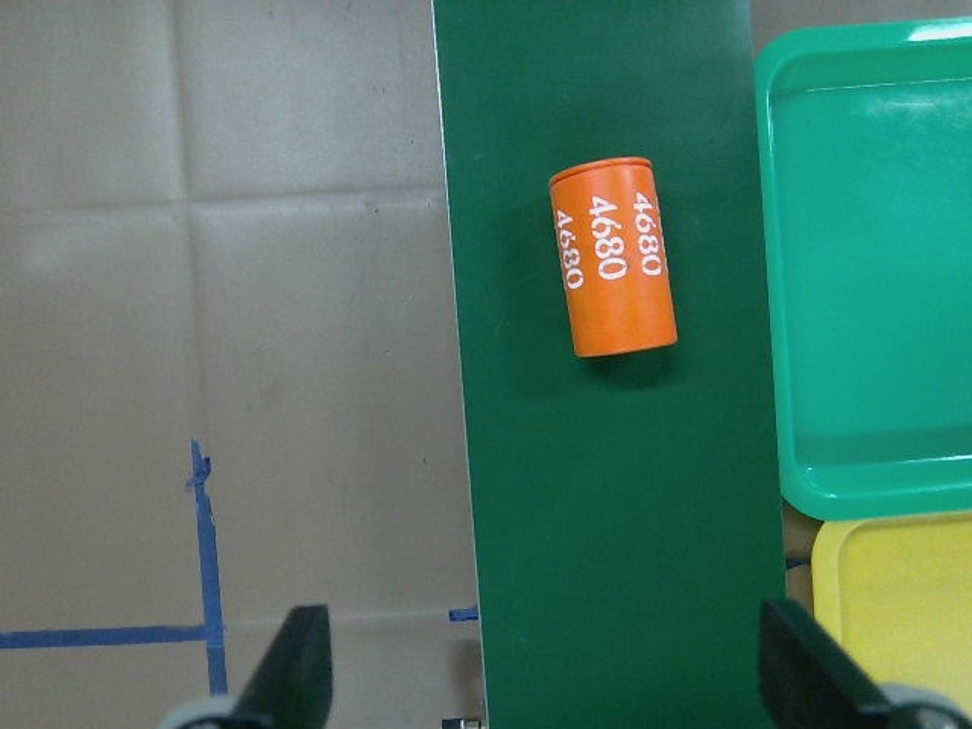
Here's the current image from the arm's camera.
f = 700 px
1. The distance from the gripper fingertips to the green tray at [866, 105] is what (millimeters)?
374
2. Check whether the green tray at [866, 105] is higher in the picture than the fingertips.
yes
